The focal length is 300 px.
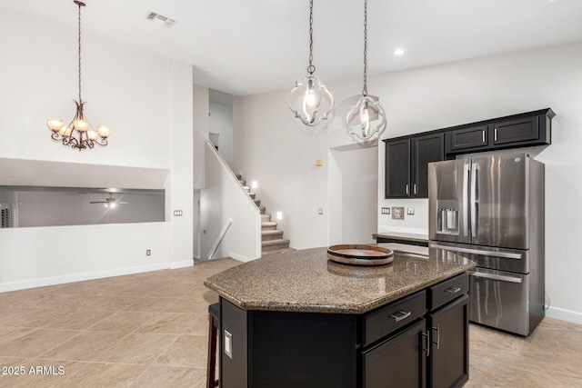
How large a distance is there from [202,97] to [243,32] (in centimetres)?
303

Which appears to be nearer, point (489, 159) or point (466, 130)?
point (489, 159)

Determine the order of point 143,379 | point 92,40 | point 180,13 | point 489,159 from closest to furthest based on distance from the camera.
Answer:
point 143,379 → point 489,159 → point 180,13 → point 92,40

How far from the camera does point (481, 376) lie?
2246 millimetres

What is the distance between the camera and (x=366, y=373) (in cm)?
129

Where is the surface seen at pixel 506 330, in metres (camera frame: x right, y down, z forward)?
(2.10, 1.33, 2.92)

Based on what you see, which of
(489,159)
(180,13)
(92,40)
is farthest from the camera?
(92,40)

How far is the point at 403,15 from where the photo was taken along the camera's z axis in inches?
130

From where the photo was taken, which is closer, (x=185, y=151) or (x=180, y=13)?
(x=180, y=13)

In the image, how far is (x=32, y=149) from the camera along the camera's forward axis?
396 cm

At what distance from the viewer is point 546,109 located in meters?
3.05

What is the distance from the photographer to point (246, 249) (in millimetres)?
5723

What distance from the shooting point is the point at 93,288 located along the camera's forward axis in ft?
13.3

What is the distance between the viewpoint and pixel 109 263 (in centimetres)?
464

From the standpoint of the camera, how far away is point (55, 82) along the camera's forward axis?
411 centimetres

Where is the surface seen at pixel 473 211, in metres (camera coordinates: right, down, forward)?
(1.90, 0.18, 3.11)

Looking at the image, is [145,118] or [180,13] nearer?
[180,13]

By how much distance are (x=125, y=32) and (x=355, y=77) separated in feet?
12.1

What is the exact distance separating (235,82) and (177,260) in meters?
3.64

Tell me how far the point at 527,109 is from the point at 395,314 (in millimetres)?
3399

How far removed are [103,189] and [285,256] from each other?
5417mm

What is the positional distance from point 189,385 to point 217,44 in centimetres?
426

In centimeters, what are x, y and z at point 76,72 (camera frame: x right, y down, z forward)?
(-306, -174, 427)
